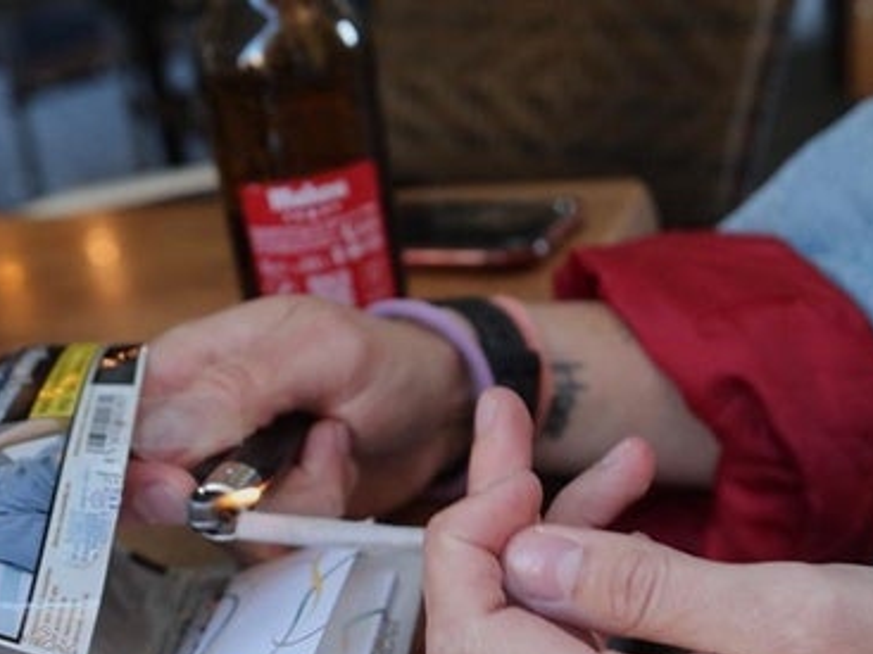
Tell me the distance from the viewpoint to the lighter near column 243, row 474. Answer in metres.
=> 0.604 m.
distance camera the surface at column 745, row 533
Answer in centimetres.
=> 68.3 cm.
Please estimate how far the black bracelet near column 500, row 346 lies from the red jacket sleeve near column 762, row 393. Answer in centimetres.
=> 8.7 cm.
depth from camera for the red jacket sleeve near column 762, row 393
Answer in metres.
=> 0.675 m.
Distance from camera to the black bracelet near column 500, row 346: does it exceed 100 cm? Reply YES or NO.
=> NO.
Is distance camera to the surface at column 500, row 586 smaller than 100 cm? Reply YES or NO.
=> YES.
